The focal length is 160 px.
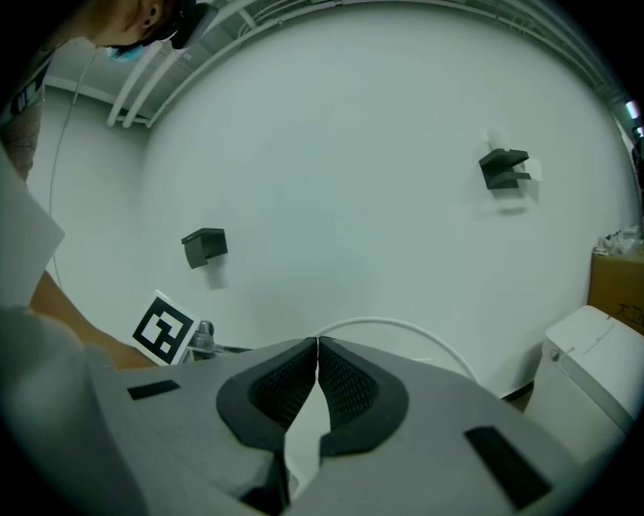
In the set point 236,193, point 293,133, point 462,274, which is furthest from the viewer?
point 236,193

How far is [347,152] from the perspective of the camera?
1.425ft

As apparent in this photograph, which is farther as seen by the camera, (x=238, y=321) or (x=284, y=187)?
(x=238, y=321)

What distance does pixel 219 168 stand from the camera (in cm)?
56.7

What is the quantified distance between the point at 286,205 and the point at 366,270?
0.331 m

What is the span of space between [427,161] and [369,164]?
0.181 m

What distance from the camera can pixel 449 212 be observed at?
0.377 meters

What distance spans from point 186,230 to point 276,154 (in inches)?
23.92

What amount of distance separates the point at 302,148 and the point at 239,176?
0.279 meters

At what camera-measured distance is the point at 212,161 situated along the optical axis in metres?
0.578

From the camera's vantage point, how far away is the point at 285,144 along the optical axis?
0.482 meters

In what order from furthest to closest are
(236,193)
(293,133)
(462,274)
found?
(236,193), (293,133), (462,274)

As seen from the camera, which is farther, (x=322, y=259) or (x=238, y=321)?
(x=238, y=321)

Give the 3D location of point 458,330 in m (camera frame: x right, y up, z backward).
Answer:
(0.445, -0.237, -0.389)

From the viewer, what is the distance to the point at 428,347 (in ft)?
1.373

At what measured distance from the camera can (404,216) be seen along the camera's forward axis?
41.3 cm

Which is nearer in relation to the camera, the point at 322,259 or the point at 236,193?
the point at 322,259

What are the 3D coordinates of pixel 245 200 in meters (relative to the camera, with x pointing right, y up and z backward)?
(-0.291, 0.221, -0.540)

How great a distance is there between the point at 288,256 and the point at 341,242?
180 millimetres

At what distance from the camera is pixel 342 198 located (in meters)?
0.452

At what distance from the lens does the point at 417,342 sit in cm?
42.8

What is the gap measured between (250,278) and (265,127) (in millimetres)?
608

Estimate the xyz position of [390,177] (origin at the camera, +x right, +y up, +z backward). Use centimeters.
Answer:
(20.2, 23.8, -41.2)
